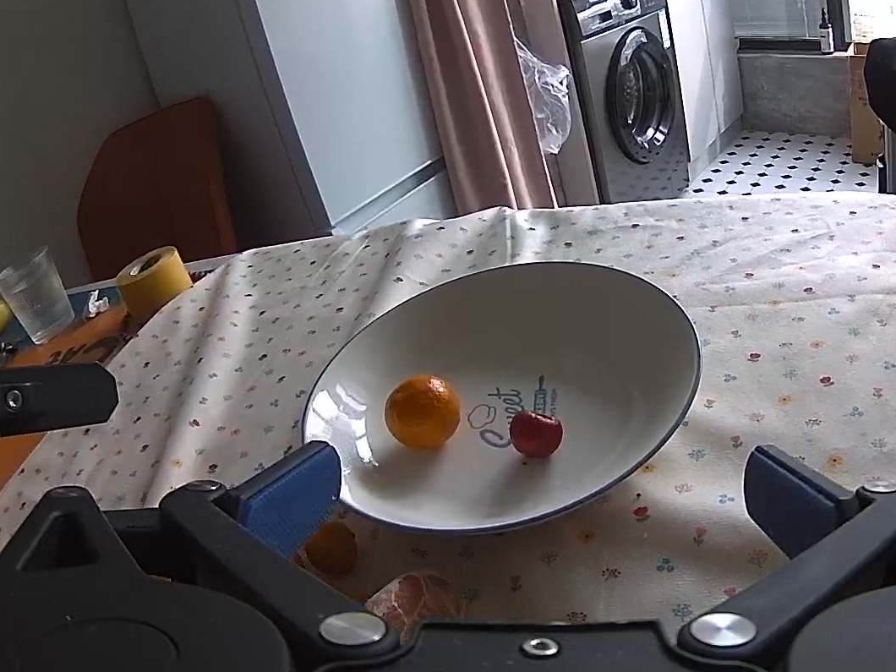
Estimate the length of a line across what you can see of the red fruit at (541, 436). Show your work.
Physical span ~ 2.5 cm
Edge pixels: (510, 430), (560, 440)
Apparent span = sqrt((560 - 510)**2 + (440 - 430)**2) = 51 px
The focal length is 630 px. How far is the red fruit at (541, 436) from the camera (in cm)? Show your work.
Distance from the camera = focal length * physical span / apparent span = 630 * 2.5 / 51 = 30.9 cm
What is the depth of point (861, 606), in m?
0.055
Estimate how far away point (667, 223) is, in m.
0.499
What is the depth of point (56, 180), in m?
1.075
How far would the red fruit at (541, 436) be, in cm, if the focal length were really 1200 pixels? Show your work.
Distance from the camera = focal length * physical span / apparent span = 1200 * 2.5 / 51 = 58.8 cm
